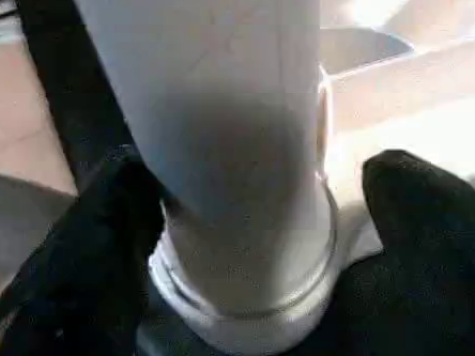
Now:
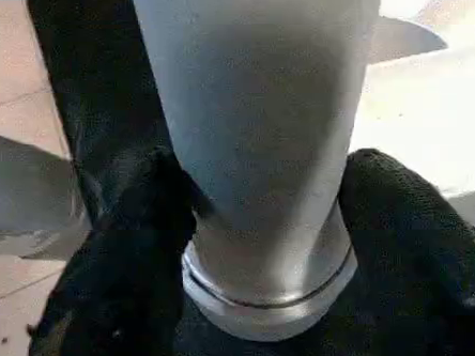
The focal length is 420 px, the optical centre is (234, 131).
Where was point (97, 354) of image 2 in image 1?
on the gripper
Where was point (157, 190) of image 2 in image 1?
on the gripper
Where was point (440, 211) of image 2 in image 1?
on the gripper
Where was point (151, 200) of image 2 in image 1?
on the gripper
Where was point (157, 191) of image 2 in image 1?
on the gripper
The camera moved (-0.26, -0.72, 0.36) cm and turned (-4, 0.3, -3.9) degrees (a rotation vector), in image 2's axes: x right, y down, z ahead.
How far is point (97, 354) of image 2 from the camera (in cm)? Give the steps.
Match in image 1: it moves with the camera, so can't triangulate
Depth by eye: about 6.1 cm
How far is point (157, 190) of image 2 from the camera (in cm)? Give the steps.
Match in image 1: it moves with the camera, so can't triangulate
Depth by eye: about 8.5 cm
